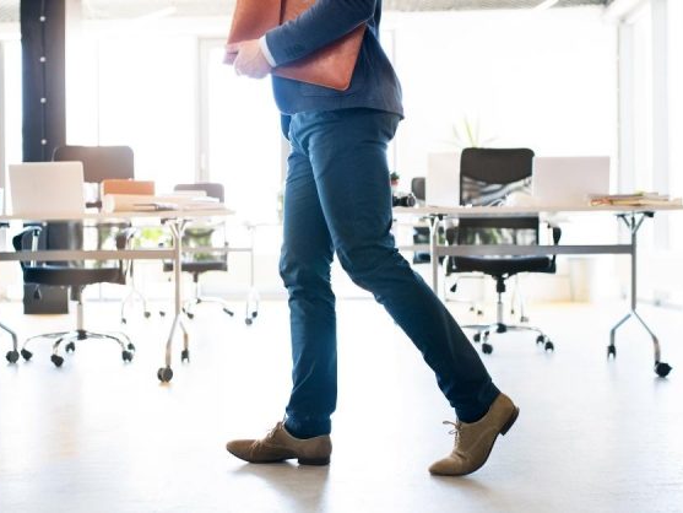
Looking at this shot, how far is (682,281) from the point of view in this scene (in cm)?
673

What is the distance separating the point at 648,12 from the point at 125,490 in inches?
295

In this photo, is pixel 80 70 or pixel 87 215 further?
pixel 80 70

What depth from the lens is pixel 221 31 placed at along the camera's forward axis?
340 inches

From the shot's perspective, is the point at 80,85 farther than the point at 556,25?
No

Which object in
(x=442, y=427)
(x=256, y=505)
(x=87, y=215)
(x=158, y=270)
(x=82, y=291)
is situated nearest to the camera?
(x=256, y=505)

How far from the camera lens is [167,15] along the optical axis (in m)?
8.51

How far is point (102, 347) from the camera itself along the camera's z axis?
4.70 metres

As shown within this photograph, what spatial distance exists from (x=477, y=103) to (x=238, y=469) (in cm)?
708

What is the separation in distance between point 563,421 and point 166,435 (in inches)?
46.5

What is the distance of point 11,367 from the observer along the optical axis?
3951 millimetres

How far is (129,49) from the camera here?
877cm

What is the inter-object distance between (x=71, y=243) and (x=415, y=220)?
2578 mm

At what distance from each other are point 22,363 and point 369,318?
2926 millimetres

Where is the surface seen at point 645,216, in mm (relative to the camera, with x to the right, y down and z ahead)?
(1365, -179, 4057)

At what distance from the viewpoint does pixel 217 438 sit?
2.44m

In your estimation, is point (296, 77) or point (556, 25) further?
point (556, 25)

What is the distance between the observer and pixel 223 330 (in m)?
5.64

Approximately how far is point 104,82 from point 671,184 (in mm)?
5403

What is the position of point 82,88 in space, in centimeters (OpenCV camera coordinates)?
(-206, -133, 694)

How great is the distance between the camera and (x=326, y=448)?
2140 millimetres

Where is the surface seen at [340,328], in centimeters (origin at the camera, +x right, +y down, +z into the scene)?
(-1, 47, 582)

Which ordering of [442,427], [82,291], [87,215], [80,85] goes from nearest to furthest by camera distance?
[442,427] → [87,215] → [82,291] → [80,85]
